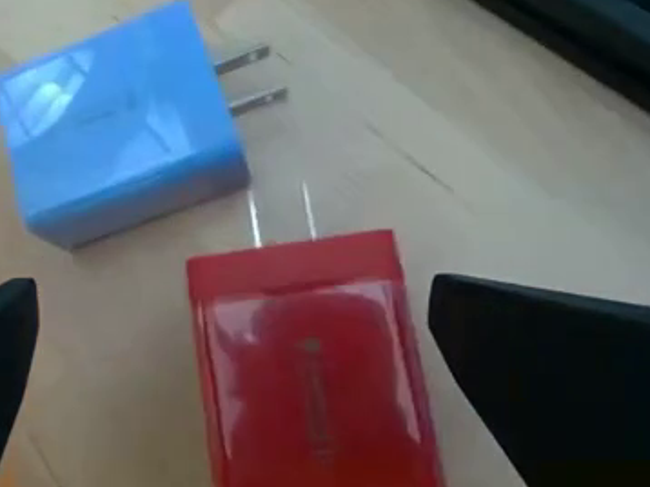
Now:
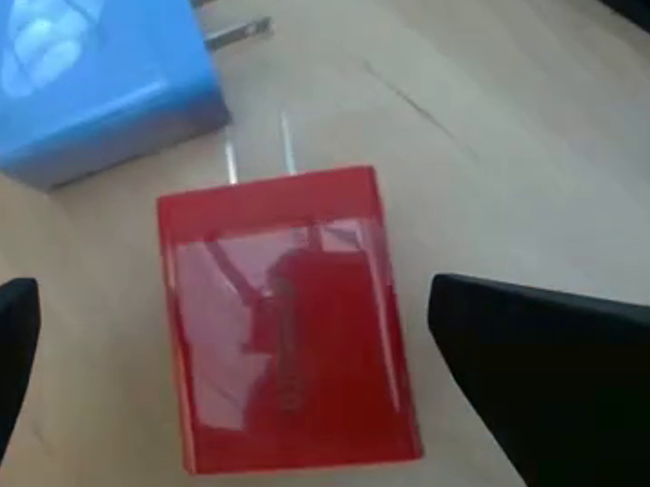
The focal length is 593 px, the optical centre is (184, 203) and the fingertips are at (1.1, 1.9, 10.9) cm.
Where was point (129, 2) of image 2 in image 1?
[156, 74]
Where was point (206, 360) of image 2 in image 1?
[236, 415]
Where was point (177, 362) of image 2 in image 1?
[209, 417]
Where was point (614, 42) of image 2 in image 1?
[609, 116]
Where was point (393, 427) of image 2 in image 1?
[420, 482]
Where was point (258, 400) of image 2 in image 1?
[288, 455]
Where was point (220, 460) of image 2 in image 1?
out of view
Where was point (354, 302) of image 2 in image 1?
[378, 358]
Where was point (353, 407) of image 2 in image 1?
[381, 461]
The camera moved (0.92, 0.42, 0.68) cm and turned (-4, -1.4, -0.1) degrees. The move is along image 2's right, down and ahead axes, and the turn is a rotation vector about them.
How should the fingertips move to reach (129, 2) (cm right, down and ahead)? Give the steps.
In image 1: (156, 74)
Lens distortion: small
Without the rotation = (156, 74) rotated by (4, 1.4, 0.1) degrees = (170, 30)
Disparity in x = 170 - 129 = 41 px
Pixels from centre = 170 - 184 = -14 px
Depth = (focal length × move right - pixels from centre × move ahead) / disparity = (593 × 0.92 - (-14) × 0.68) / 41 = (545.56 - (-9.52)) / 41 = 555.08 / 41 = 13.5 cm
Right of the camera = (x - centre x) × depth / focal length = (129 - 184) × 13.5 / 593 = -1.3 cm
Down from the camera = (y - centre y) × depth / focal length = (2 - 203) × 13.5 / 593 = -4.6 cm
Offset = (right, down, depth) - fingertips = (-1.3, -4.6, 13.5) - (1.1, 1.9, 10.9) = (-2.4, -6.5, 2.6) cm
Would closing now pinch that exact spot? no
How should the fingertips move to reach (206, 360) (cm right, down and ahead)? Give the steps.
In image 1: (236, 415)
Lens distortion: small
Without the rotation = (236, 415) rotated by (4, 1.4, 0.1) degrees = (249, 370)
Disparity in x = 249 - 206 = 43 px
Pixels from centre = 249 - 184 = 65 px
Depth = (focal length × move right - pixels from centre × move ahead) / disparity = (593 × 0.92 - 65 × 0.68) / 43 = (545.56 - 44.2) / 43 = 501.36 / 43 = 11.7 cm
Right of the camera = (x - centre x) × depth / focal length = (206 - 184) × 11.7 / 593 = 0.4 cm
Down from the camera = (y - centre y) × depth / focal length = (360 - 203) × 11.7 / 593 = 3.1 cm
Offset = (right, down, depth) - fingertips = (0.4, 3.1, 11.7) - (1.1, 1.9, 10.9) = (-0.7, 1.2, 0.8) cm
Would closing now pinch that exact spot? maybe
